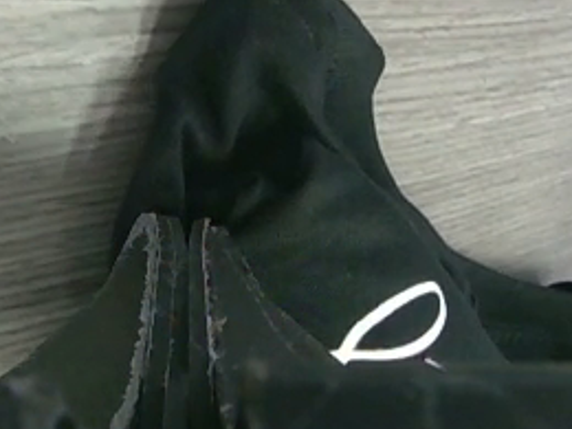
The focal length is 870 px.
Measured from the camera, point 238,3 is sixteen centimetres away.
Looking through the camera, point 172,269 is about twelve centimetres away.
Seen from the camera, point 251,155 lies at a depth of seventeen centimetres.
Judging by eye, point 537,185 is twenty-eight centimetres from the camera.
